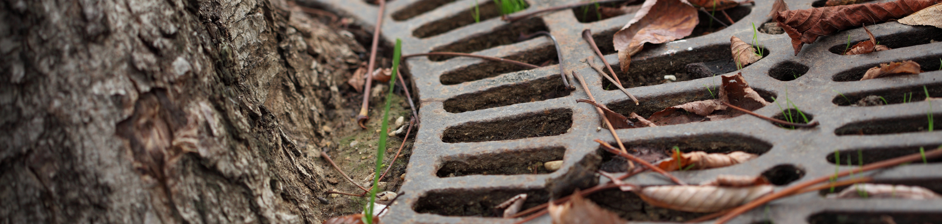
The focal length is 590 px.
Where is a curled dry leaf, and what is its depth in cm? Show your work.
Pixel: (701, 196)
Edge pixels: (639, 196), (771, 192)
Size in pixels = sqrt((771 - 639)^2 + (196 - 192)^2) = 132 px
Real size: about 7.1 cm
Depth = focal length * real size / size in pixels = 590 * 7.1 / 132 = 31.7 cm
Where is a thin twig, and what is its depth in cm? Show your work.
Pixel: (474, 56)
Edge pixels: (402, 56), (539, 66)
Size in pixels = sqrt((539 - 402)^2 + (66 - 56)^2) = 137 px
Real size: about 11.8 cm
Depth = focal length * real size / size in pixels = 590 * 11.8 / 137 = 50.8 cm
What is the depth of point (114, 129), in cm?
30.0
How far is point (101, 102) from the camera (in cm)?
29.9
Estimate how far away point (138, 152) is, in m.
0.303
